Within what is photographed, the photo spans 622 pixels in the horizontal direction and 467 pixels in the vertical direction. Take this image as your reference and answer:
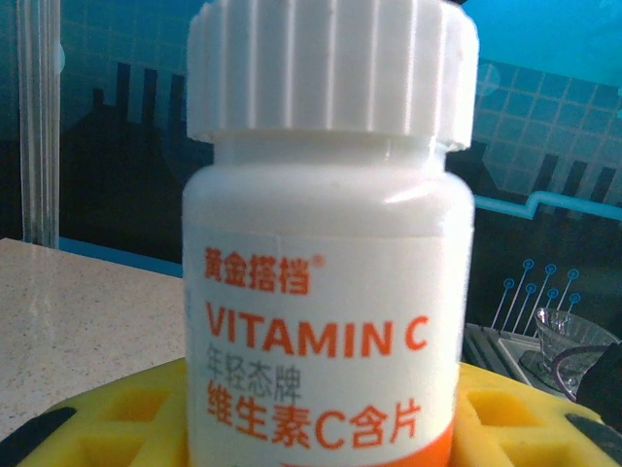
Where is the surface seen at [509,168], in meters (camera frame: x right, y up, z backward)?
(0.299, 0.096, -0.566)

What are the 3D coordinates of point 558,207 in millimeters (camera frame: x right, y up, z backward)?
(380, 39, -575)

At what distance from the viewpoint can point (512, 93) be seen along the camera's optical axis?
53.7 cm

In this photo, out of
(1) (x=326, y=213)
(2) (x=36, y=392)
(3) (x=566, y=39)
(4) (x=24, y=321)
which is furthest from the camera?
(3) (x=566, y=39)

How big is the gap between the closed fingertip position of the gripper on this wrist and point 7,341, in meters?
0.442

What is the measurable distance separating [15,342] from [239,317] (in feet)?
1.526

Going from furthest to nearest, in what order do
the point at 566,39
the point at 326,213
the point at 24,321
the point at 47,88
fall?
the point at 47,88 > the point at 566,39 > the point at 24,321 > the point at 326,213

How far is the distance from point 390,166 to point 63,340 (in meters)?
0.472

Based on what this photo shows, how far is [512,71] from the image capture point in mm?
528

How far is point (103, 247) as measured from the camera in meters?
0.664

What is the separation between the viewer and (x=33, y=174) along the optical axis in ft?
1.991

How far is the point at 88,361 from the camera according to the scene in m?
0.386

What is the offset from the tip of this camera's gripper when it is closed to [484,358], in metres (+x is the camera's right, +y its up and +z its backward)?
(0.252, -0.149, -0.455)

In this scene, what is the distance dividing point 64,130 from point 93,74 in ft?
0.350

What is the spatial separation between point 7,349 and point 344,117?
0.473 m

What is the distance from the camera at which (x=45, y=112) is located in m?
0.584

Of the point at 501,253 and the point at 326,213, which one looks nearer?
the point at 326,213

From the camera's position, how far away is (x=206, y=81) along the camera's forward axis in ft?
0.171

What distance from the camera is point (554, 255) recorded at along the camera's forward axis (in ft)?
1.954

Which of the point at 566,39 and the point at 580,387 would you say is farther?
the point at 566,39

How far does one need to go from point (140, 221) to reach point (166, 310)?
0.215 metres

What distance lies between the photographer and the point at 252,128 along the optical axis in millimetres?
48

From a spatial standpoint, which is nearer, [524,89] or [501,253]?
[524,89]

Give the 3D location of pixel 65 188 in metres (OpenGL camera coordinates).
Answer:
(-0.419, 0.076, -0.640)

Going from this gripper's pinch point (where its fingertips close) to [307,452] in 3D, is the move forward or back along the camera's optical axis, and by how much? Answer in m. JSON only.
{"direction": "back", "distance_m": 0.046}

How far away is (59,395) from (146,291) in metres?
0.208

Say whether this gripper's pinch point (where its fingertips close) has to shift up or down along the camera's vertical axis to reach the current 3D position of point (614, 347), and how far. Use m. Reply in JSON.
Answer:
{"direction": "down", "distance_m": 0.062}
